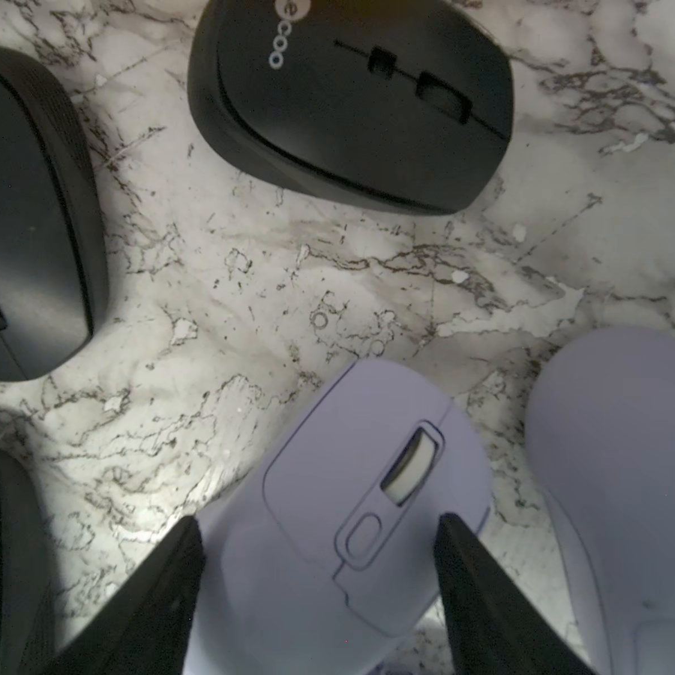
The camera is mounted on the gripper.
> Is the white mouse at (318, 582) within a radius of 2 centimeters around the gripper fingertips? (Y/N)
Y.
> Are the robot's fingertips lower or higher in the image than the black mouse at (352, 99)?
Lower.
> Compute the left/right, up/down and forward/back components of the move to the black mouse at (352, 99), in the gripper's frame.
Right: 0.6 centimeters, up: 9.4 centimeters, forward: 4.8 centimeters.
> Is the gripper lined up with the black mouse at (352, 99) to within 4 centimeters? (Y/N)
N.
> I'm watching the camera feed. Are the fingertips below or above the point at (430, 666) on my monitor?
Above.
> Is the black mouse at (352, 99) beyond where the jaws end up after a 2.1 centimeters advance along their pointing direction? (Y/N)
Y.
